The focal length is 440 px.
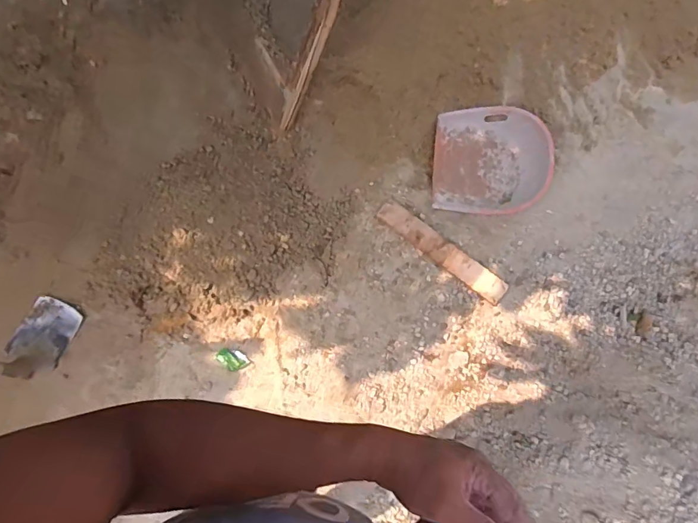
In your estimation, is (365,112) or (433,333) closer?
(433,333)

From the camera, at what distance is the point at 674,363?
1200 millimetres

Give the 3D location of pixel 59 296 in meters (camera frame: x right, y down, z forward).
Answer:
(-0.956, 0.116, 1.524)

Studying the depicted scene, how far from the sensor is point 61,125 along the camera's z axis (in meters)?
1.664

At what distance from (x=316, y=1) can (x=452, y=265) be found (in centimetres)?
93.7

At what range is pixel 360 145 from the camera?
5.732 feet

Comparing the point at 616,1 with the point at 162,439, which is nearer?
the point at 162,439

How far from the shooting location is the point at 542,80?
1614 millimetres

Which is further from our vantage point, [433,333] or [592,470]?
[433,333]

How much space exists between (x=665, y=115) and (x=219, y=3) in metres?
1.798

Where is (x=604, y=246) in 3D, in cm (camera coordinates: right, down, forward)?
(88.8, -5.1, 149.2)

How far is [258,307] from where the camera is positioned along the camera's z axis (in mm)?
1522

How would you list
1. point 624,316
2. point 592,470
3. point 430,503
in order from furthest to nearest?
1. point 624,316
2. point 592,470
3. point 430,503

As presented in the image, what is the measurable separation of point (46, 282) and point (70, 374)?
32.3 cm

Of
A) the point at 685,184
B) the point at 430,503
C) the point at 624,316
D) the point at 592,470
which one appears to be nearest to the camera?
the point at 430,503

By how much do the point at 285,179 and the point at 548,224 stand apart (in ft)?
3.156

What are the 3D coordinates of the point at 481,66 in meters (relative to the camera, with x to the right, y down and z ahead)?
(0.492, -0.720, 1.608)

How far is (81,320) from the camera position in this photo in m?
1.505

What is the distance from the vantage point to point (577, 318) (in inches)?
54.45

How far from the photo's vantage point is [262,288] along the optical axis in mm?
1527

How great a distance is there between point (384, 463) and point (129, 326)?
4.484ft

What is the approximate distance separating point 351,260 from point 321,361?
0.361 metres

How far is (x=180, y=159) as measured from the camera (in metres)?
1.687
